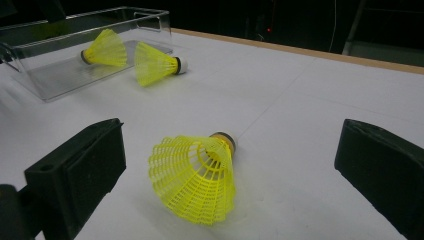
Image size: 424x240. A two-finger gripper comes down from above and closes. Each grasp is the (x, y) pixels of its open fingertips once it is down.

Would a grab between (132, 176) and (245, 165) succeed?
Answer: Yes

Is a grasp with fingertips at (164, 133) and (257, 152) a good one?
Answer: No

